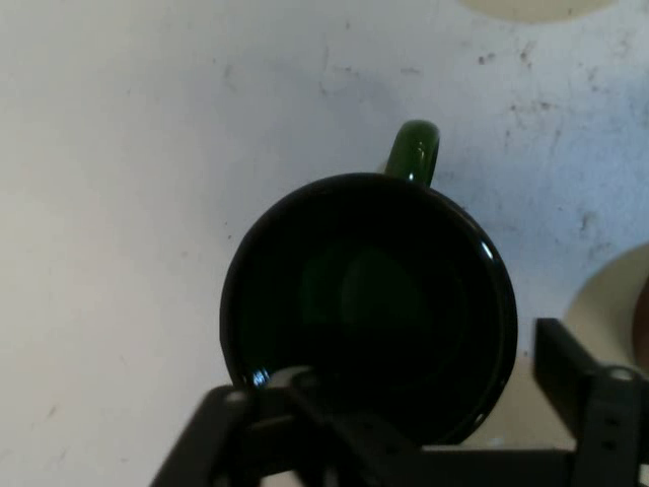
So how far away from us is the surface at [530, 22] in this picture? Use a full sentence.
The image puts the surface at [530, 22] at a depth of 254 mm.
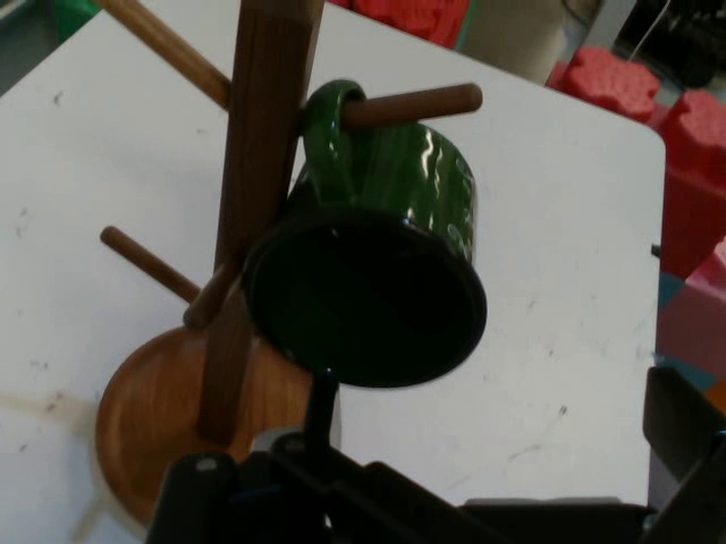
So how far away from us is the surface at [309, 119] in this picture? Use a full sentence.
The image puts the surface at [309, 119] at a depth of 236 mm.
